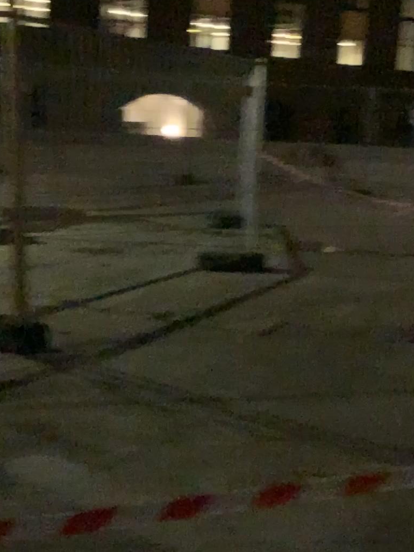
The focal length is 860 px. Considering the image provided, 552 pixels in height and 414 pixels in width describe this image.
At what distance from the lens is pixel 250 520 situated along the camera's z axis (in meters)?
3.08

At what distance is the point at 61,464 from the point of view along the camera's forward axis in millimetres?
3470

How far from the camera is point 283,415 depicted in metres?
4.10

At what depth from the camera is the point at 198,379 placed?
4589mm

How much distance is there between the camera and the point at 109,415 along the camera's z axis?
13.2ft

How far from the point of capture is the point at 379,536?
2.97m
